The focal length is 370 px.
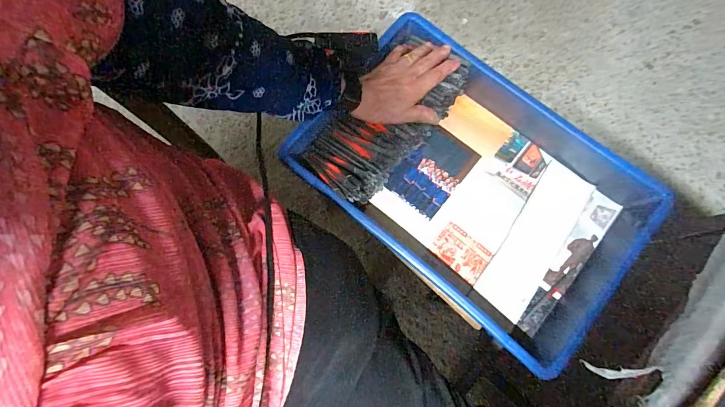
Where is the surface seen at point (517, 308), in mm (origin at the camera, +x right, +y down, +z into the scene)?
(207, 140, 500)

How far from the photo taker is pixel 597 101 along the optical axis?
0.908 meters

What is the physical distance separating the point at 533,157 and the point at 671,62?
69.5 cm

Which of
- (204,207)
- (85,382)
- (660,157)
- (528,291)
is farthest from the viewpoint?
(660,157)

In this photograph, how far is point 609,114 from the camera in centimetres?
90.1

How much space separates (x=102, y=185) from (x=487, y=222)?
476 millimetres

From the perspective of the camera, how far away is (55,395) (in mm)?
118

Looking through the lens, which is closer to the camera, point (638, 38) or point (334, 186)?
point (334, 186)

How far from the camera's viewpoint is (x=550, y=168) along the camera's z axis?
21.44 inches

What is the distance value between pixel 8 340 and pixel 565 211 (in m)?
0.579

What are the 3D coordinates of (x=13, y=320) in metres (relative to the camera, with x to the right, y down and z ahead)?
(-0.104, 0.035, 0.109)

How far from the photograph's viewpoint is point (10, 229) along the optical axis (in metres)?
0.109

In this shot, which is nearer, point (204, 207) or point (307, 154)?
point (204, 207)

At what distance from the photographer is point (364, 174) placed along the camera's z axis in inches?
17.90

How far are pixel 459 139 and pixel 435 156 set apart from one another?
4.5cm

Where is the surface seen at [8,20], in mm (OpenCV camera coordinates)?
(-110, -57, 112)

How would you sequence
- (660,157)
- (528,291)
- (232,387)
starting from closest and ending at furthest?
(232,387), (528,291), (660,157)

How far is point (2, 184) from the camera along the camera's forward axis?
10.8 centimetres

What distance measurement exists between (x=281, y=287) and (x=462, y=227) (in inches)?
12.44

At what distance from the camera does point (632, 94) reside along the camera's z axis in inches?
35.77

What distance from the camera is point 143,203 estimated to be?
0.536 feet

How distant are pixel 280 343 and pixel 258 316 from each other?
0.121ft

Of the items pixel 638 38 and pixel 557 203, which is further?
pixel 638 38
